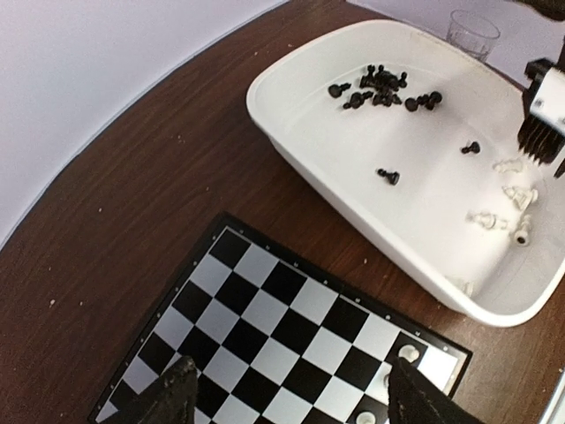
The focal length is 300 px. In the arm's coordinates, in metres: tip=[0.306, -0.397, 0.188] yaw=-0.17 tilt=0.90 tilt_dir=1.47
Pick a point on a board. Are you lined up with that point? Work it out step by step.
Board: at (282, 326)
Going straight down, the gripper lands at: (308, 367)
Gap right in the picture ≈ -0.023 m
Gap up in the picture ≈ 0.037 m
Picture right, in the arm's axes = (cos(yaw), sin(yaw)) = (cos(-0.17), sin(-0.17)) = (0.986, -0.169)
Picture up, in the arm's axes = (-sin(yaw), cos(yaw)) = (0.169, 0.986)
Move = gap right × picture right + gap up × picture up = -0.023 × (0.986, -0.169) + 0.037 × (0.169, 0.986) = (-0.016, 0.040) m
Target = tip + move = (0.306, -0.397) + (-0.016, 0.040) = (0.290, -0.357) m
Length of the move = √((-0.016)² + 0.040²) = 0.043 m
Lined up (within 0.02 m)? 0.043 ≥ 0.02, so no
